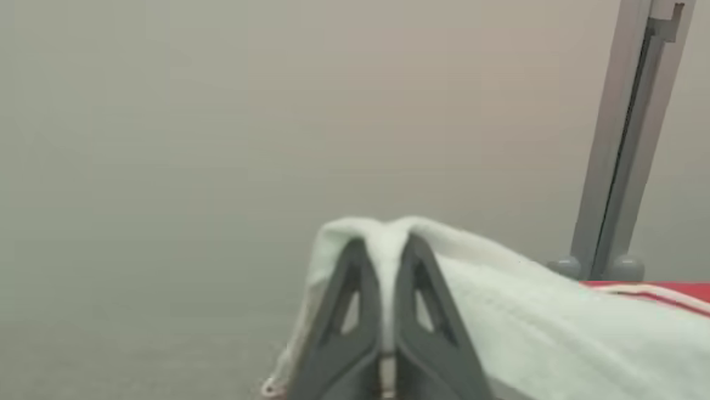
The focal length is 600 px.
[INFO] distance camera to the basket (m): no basket visible
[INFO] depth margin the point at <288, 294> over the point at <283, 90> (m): 0.086
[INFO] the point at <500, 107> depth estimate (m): 0.547
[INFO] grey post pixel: <647, 38>
